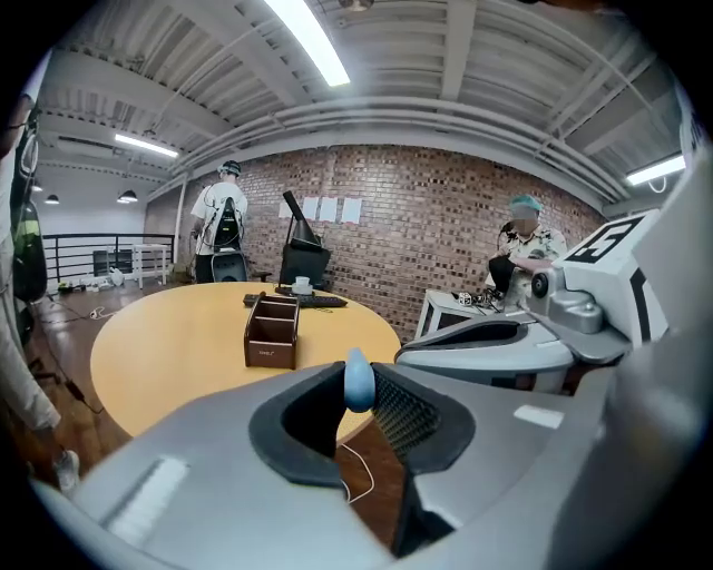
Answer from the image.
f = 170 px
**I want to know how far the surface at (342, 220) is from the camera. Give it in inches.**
It's about 75.0 in away.

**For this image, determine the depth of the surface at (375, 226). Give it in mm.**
It's roughly 1825 mm from the lens.

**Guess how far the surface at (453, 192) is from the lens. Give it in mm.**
Estimated at 1569 mm.

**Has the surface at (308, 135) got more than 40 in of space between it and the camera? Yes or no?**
yes

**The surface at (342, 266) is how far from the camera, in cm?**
Its depth is about 197.5 cm.

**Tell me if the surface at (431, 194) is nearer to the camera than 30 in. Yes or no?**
no

